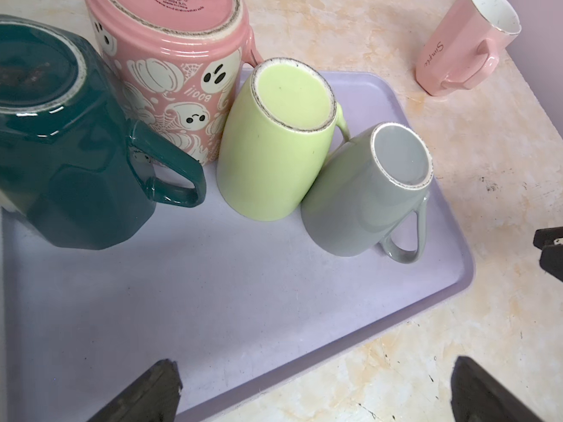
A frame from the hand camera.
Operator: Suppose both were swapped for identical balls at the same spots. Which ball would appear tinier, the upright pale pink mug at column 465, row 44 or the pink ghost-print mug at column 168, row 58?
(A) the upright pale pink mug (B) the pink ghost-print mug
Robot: A
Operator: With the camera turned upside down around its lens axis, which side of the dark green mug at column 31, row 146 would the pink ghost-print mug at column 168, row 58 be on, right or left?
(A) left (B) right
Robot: A
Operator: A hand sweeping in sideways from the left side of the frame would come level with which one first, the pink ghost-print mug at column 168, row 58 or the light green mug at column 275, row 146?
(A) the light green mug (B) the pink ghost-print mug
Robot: B
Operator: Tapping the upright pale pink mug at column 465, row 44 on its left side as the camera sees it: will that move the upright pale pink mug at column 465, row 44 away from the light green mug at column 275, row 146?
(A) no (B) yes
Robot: B
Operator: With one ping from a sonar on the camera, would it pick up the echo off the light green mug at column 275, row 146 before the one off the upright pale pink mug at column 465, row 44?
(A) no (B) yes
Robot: B
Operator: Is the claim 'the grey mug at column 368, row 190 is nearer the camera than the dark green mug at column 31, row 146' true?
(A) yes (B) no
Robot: B
